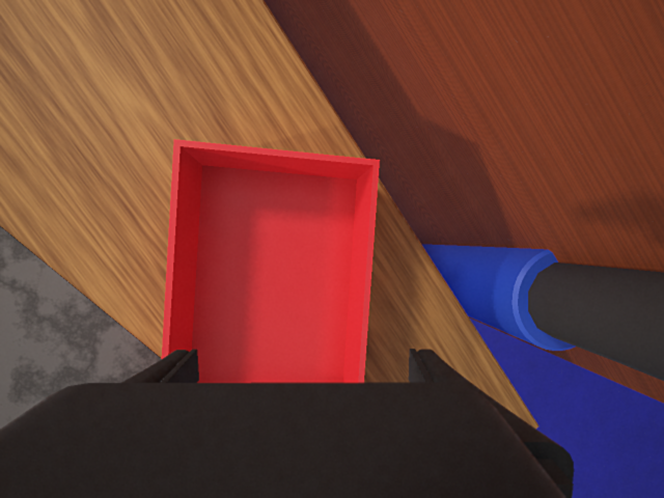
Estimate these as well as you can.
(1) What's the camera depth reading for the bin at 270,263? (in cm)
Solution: The estimated depth of the bin at 270,263 from the camera is 27.3 centimetres.
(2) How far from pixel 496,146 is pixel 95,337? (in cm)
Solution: The 3D distance between pixel 95,337 and pixel 496,146 comes to 34.7 centimetres.
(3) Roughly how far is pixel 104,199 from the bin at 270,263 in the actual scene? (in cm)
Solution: Measured in 3D, the distance from pixel 104,199 to the bin at 270,263 is 13.5 centimetres.
